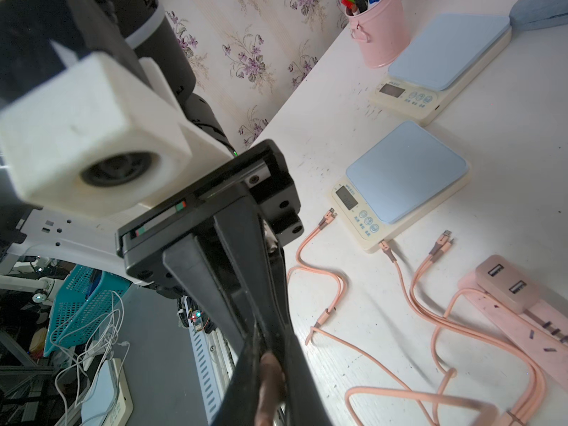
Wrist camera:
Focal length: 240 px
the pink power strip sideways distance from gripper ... Right 25.2cm
